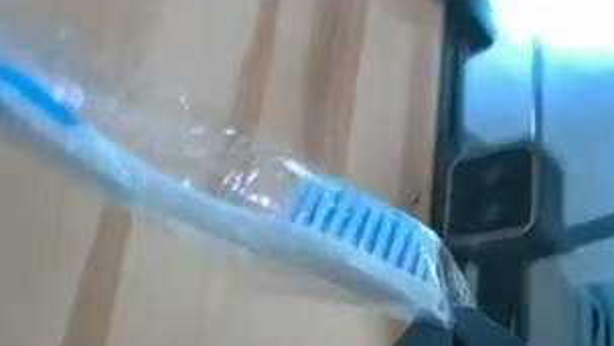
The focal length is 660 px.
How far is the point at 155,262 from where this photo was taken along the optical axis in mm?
198

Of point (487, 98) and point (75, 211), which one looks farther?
point (487, 98)

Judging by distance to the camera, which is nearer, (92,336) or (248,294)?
(92,336)

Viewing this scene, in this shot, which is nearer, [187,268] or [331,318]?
[187,268]

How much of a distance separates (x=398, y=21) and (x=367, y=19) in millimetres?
22

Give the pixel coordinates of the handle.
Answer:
(126, 154)

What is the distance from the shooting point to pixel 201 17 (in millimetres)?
236

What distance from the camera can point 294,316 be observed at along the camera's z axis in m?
0.227

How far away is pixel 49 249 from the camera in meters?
0.180

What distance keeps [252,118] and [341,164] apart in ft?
0.142

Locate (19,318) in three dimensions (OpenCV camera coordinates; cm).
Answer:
(-7.1, 3.6, 17.0)

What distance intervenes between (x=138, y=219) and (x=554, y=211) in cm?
16.5

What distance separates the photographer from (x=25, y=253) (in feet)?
0.575

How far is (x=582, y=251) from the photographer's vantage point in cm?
86.3

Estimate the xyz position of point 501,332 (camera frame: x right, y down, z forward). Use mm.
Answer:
(28, 23, 91)

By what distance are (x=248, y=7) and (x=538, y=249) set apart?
0.148 m

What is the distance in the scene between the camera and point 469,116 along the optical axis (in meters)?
0.339

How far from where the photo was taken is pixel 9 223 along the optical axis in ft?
0.574
